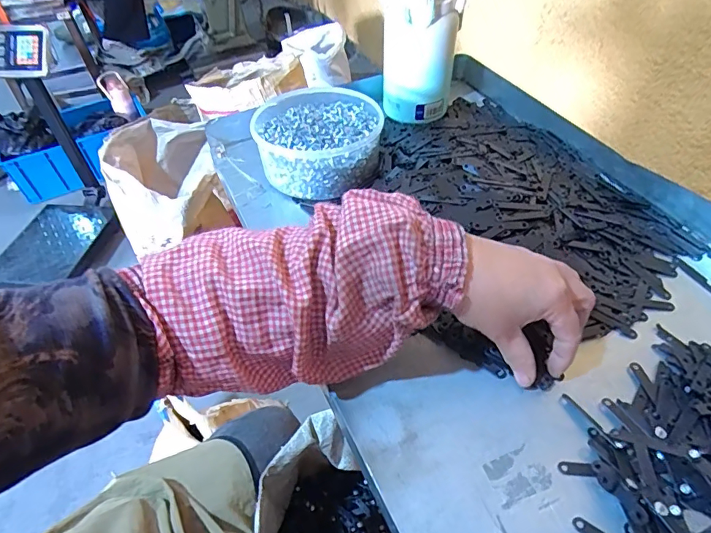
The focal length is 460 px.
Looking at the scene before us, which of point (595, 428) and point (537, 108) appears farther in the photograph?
point (537, 108)

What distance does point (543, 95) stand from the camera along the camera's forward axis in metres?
1.498

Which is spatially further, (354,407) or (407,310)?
(354,407)

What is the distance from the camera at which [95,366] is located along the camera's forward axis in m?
0.255

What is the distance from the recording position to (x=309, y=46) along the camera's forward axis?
2181 mm

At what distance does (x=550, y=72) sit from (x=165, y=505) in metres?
1.540

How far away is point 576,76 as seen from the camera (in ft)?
4.539

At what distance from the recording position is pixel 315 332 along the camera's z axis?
1.056ft

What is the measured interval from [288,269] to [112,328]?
0.364 ft

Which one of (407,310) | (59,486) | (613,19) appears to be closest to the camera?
(407,310)

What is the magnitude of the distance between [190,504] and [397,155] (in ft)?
1.582

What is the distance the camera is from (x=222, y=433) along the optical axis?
64.6 centimetres

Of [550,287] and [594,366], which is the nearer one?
[550,287]

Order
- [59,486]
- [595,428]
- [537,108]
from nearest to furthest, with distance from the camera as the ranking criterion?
[595,428], [537,108], [59,486]

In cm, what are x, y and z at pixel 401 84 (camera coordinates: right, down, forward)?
(6.1, -24.1, 60.3)

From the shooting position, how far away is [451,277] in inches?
11.78

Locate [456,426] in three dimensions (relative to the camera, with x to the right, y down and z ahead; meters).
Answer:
(0.075, 0.119, 0.339)

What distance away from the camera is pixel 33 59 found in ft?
4.326

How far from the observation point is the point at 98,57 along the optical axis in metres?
2.389

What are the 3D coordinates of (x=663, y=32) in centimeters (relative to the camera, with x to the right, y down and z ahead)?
(75.2, -57.2, 111.5)

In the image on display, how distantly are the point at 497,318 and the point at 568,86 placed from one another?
1.386 m

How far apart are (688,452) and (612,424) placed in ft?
0.150
